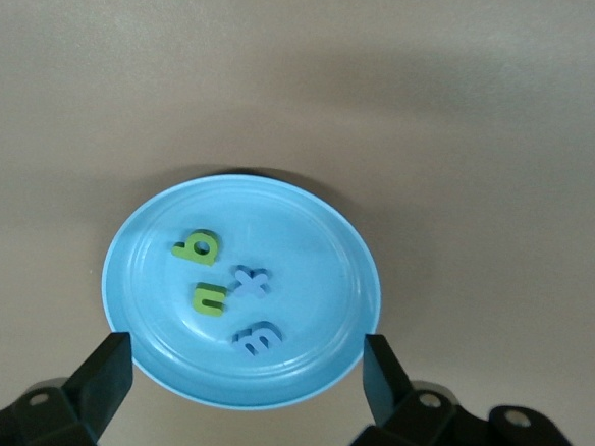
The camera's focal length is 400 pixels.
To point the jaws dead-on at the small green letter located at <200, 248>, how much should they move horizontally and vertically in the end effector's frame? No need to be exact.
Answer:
Correction is 4 centimeters left and 2 centimeters up.
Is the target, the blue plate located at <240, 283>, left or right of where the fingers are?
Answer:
Left, as far as I can tell.
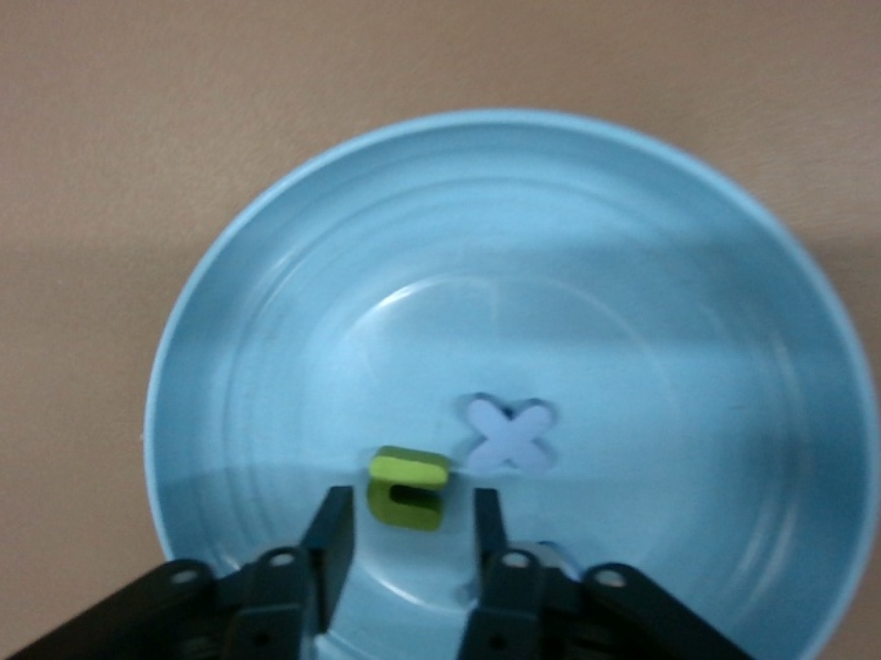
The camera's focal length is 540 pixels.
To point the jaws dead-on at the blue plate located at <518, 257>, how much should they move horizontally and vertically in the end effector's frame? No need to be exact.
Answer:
Correction is 3 centimeters right and 9 centimeters up.
